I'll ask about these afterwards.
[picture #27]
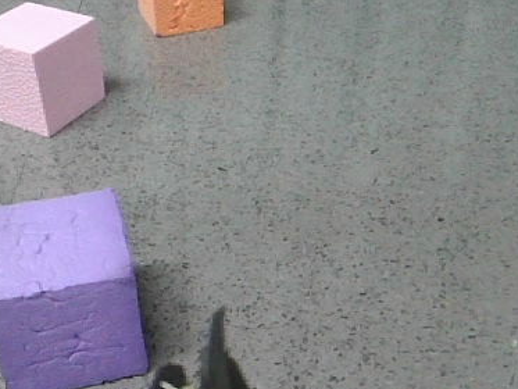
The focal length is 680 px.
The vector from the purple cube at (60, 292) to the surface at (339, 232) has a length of 16.7 centimetres.
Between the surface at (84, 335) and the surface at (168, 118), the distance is 22.7 centimetres.
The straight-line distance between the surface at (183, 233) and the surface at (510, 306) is 16.2 centimetres.
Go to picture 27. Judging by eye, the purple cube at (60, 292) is 24.9 centimetres from the camera.
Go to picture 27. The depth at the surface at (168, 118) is 46.5 centimetres.
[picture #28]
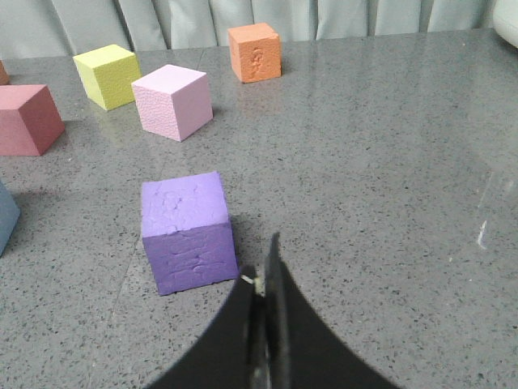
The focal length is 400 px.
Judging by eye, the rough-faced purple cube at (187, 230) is 26.0 centimetres from the camera.
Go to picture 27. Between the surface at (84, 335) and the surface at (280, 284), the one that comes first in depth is the surface at (84, 335).
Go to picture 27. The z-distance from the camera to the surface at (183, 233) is 36.5 centimetres.
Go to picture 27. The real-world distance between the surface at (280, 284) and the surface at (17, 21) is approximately 25.7 centimetres.
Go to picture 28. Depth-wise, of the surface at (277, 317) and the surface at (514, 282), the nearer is the surface at (277, 317).
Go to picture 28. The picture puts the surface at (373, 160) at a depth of 40.5 centimetres.
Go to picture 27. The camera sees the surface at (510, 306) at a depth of 32.6 centimetres.
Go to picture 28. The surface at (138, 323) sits 27.5 centimetres from the camera.
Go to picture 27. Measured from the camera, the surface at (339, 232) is 36.7 centimetres away.
